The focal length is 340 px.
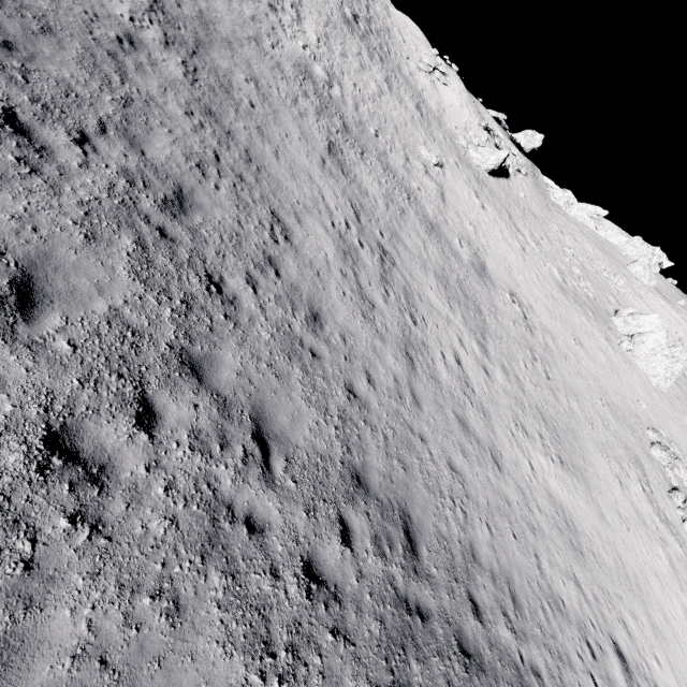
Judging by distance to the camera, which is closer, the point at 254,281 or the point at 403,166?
the point at 254,281

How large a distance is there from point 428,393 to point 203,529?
26.7 ft

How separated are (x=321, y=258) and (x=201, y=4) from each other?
39.8 ft

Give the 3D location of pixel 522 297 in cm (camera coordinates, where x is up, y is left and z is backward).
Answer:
(290, -1136, -2183)

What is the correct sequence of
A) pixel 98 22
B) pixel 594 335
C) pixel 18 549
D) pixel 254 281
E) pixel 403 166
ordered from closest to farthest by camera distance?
pixel 18 549 < pixel 254 281 < pixel 98 22 < pixel 403 166 < pixel 594 335

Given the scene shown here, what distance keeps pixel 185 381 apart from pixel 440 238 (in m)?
17.2

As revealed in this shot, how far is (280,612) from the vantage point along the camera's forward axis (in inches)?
197

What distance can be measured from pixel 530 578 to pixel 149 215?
13634 millimetres

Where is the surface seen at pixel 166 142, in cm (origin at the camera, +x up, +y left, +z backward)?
(504, 442, -860)

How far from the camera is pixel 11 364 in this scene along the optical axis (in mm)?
4305

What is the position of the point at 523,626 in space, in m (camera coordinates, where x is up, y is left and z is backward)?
(-7.17, -4.56, -8.71)

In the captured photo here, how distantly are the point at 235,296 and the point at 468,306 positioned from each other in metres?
13.0

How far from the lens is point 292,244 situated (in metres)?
10.3

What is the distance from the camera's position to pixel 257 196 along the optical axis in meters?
10.3

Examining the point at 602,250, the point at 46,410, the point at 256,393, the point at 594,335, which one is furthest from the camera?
the point at 602,250

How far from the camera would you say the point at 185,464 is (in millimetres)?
5133

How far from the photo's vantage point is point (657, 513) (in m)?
16.9

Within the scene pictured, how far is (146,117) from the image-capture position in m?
8.52

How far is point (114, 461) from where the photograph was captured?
4.54 metres

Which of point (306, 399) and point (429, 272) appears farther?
point (429, 272)

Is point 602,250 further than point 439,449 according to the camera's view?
Yes

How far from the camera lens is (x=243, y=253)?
8508 mm

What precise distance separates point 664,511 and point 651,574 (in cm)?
480
